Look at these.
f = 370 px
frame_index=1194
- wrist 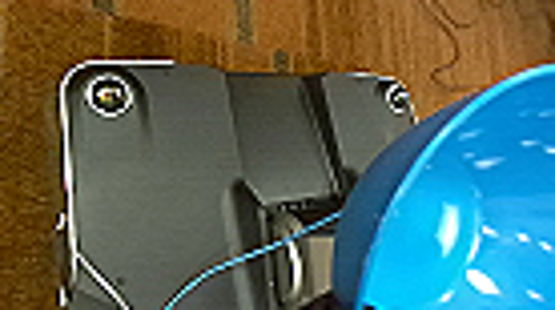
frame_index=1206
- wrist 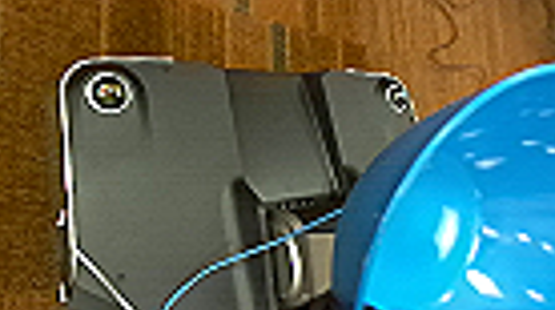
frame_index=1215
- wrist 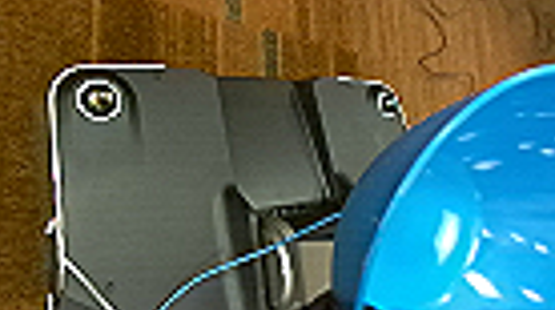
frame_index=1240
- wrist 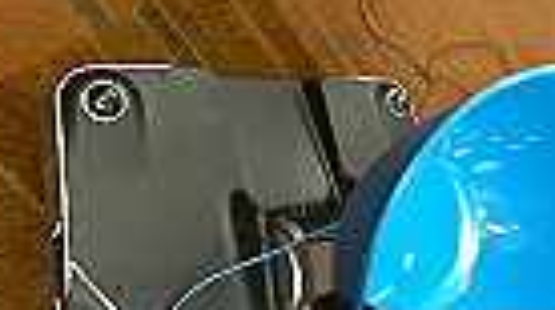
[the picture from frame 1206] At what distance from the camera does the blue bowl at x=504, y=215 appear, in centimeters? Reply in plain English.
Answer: The image puts the blue bowl at x=504, y=215 at a depth of 19.0 centimeters.
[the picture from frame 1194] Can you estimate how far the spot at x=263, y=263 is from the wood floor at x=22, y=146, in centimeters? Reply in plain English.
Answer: The straight-line distance between the wood floor at x=22, y=146 and the spot at x=263, y=263 is 50.6 centimeters.
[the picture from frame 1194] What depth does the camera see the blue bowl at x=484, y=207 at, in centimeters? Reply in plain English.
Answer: The blue bowl at x=484, y=207 sits 19.1 centimeters from the camera.
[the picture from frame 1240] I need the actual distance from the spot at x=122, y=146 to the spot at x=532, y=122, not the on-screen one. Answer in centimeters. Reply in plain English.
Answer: A straight line from the spot at x=122, y=146 to the spot at x=532, y=122 would be 43.6 centimeters long.
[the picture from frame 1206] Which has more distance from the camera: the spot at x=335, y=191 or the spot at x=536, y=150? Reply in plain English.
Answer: Of the pair the spot at x=536, y=150 and the spot at x=335, y=191, the one farther out is the spot at x=335, y=191.
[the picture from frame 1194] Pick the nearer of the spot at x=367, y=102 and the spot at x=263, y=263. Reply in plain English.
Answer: Out of the spot at x=367, y=102 and the spot at x=263, y=263, closest to the camera is the spot at x=263, y=263.
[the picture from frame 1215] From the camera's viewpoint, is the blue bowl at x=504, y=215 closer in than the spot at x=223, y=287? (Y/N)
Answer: Y
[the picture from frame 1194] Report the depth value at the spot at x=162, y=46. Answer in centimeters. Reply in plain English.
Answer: The spot at x=162, y=46 appears at a camera distance of 82.0 centimeters.
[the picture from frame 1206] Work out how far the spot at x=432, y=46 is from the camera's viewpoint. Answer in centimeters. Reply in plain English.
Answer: The depth of the spot at x=432, y=46 is 134.1 centimeters.
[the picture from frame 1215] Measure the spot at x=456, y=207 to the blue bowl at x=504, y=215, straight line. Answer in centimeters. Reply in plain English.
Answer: The real-world distance between the spot at x=456, y=207 and the blue bowl at x=504, y=215 is approximately 2.5 centimeters.
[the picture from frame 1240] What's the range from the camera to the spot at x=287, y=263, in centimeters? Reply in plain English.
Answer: Looking through the camera, the spot at x=287, y=263 is about 44.4 centimeters away.
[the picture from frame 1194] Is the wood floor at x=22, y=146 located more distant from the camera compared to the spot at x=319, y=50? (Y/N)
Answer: N
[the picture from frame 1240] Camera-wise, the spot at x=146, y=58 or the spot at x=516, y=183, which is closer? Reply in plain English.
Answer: The spot at x=146, y=58 and the spot at x=516, y=183 differ in depth, and the closer of them is the spot at x=516, y=183.
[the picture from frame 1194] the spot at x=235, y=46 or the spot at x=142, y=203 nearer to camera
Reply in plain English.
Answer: Measured from the camera, the closer of the spot at x=235, y=46 and the spot at x=142, y=203 is the spot at x=142, y=203.
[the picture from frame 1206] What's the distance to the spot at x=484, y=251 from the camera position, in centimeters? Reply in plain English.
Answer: The spot at x=484, y=251 sits 19.5 centimeters from the camera.
